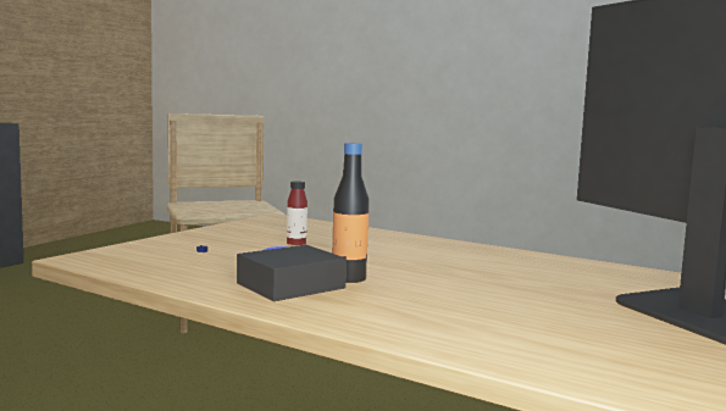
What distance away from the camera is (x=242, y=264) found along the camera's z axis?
1.030m

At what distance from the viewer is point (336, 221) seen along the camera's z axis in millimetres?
1076

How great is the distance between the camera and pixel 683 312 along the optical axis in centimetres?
95.2

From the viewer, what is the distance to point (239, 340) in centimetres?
248.7

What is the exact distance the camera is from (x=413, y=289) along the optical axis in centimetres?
105.5

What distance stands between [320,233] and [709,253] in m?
0.810

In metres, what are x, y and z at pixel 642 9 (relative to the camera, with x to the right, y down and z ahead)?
(0.453, -0.319, 1.046)

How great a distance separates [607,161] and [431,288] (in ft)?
1.257

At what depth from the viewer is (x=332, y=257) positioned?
1.035 m

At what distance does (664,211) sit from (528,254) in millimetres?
358

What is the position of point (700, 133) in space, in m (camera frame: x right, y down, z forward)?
(0.485, -0.104, 0.930)

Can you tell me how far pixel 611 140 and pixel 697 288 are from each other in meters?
0.292

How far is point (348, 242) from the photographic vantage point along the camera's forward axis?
1069 mm

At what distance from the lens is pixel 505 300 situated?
1013 millimetres
